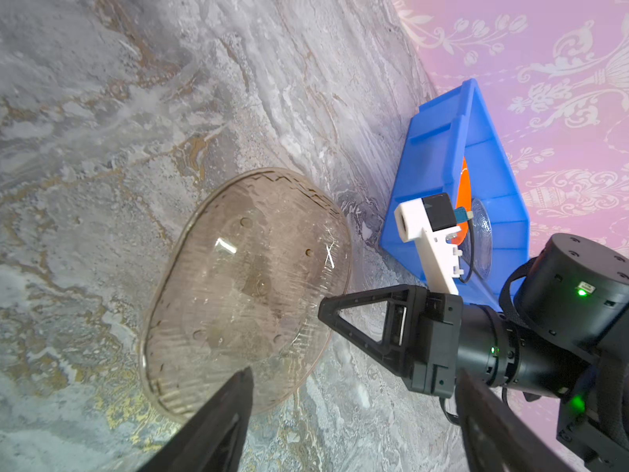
Which way and how far, horizontally and vertically, to line the fingers up with the blue plastic bin at (452, 133)? A rough figure will do. Answer in a sentence.

The sideways and vertical offset from the gripper's axis to the blue plastic bin at (452, 133) is 0.12 metres right and 0.04 metres up.

What's the remaining forward stroke to the blue plastic bin at (452, 133)? A rough figure will do. Answer in a sentence.

Looking down the gripper's axis, the fingertips are behind the blue plastic bin at (452, 133) by 0.26 metres.

